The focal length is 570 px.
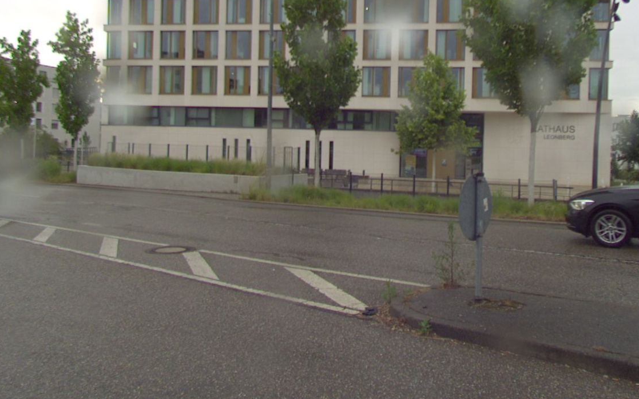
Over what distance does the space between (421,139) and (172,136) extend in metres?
32.9

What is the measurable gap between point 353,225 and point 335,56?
7085 millimetres

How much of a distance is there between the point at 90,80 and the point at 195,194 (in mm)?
9362

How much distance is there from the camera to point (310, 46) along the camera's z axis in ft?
57.2

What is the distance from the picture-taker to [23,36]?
29307 mm

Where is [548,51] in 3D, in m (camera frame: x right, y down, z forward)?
(5.69, -3.57, 13.75)

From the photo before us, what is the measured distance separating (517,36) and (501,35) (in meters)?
0.39

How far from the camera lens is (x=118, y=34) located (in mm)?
54744

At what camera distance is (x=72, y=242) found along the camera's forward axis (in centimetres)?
986

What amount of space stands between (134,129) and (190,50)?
30.1 ft

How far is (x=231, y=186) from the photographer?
19852 millimetres

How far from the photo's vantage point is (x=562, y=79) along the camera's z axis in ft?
45.7

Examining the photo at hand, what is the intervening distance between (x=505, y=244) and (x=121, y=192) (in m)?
16.3

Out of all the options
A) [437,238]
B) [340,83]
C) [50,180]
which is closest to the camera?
[437,238]

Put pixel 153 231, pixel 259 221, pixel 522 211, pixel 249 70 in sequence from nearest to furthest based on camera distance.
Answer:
pixel 153 231 → pixel 259 221 → pixel 522 211 → pixel 249 70

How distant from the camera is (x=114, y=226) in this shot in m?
12.3

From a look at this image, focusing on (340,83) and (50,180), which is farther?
(50,180)

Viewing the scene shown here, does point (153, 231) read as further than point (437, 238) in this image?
Yes

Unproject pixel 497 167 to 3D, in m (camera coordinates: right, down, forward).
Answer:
(16.15, -2.84, 51.14)

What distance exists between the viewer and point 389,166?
53.3 meters

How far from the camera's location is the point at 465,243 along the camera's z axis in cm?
970

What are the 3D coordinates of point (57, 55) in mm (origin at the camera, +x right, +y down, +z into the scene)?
(-11685, -6241, 25365)
